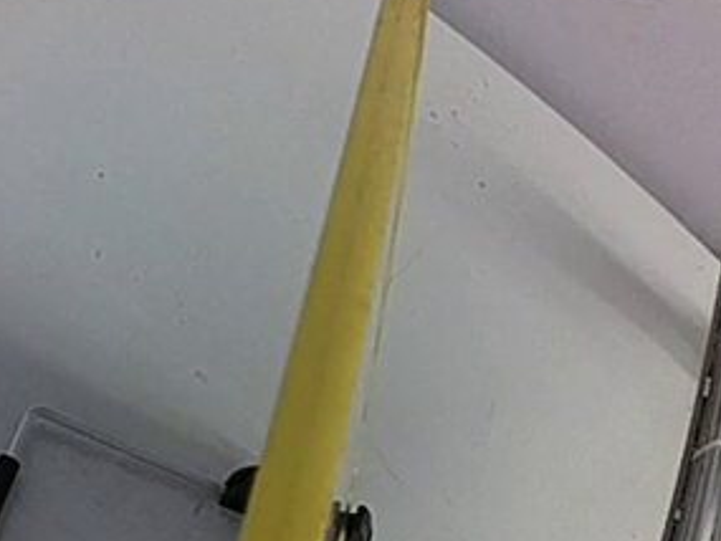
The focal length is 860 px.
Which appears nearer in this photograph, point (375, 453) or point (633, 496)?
point (375, 453)

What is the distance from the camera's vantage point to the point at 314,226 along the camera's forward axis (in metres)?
0.539

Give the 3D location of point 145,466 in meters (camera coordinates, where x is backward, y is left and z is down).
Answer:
(-0.380, 0.098, 0.090)

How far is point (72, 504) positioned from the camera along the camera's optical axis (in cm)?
35.1

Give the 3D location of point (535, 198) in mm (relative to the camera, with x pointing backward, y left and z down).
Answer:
(-691, -142, -59)

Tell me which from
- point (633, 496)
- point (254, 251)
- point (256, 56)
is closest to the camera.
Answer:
point (254, 251)

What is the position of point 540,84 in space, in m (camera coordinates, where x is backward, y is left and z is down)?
(-0.853, -0.184, -0.189)

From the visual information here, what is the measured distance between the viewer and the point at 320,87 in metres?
0.639

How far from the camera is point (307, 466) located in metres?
0.063

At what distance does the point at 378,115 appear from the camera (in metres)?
0.095

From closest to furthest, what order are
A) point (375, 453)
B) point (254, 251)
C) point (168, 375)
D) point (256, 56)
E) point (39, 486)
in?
1. point (39, 486)
2. point (168, 375)
3. point (375, 453)
4. point (254, 251)
5. point (256, 56)

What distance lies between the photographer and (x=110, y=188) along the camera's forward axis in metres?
0.476

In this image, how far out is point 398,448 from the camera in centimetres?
46.1

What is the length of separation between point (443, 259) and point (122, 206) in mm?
221

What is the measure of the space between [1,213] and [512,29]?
0.574m

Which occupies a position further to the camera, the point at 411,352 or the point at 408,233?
the point at 408,233

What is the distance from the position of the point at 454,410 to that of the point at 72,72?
0.318 metres

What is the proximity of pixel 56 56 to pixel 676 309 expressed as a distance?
52.5 cm

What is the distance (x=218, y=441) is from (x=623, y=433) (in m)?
0.298

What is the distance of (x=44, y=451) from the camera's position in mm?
360

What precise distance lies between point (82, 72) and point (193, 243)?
5.83 inches

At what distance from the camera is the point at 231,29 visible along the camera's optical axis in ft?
2.084

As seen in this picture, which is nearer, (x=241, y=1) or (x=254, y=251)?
(x=254, y=251)
